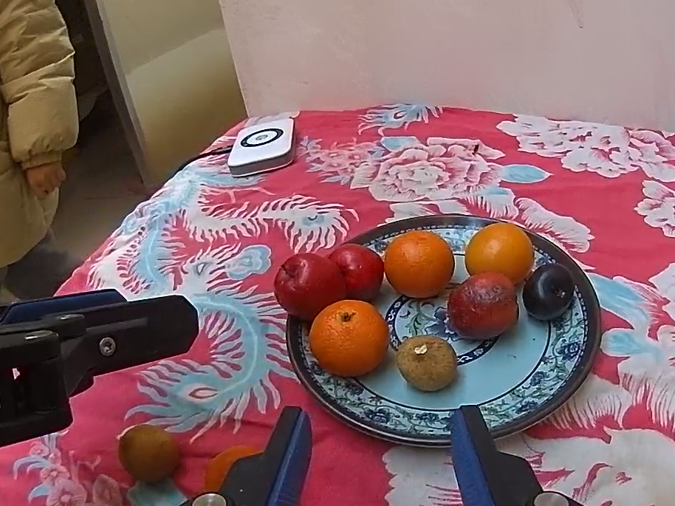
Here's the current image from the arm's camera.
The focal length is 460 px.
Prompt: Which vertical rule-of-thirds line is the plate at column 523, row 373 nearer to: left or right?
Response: Right.

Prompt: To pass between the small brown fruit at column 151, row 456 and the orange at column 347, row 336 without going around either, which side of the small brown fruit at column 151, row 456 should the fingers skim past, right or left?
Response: Right.

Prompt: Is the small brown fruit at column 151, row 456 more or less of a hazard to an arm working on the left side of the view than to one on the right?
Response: More.

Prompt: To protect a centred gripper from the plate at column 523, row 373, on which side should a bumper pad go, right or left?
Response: Right.

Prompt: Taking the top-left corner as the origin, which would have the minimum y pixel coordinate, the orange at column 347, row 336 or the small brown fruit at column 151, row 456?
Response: The orange.

